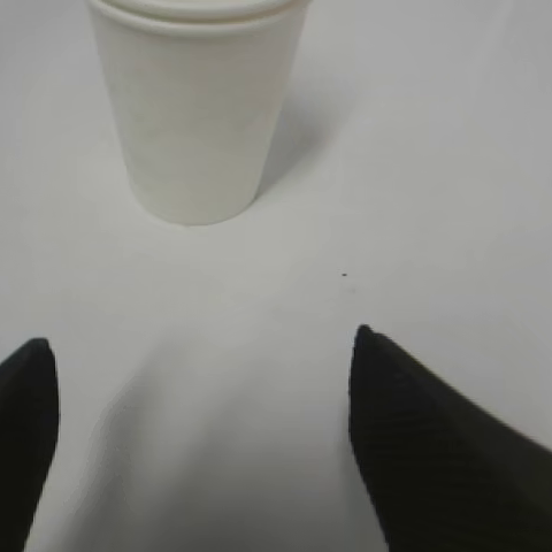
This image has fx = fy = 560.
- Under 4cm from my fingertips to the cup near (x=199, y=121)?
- no
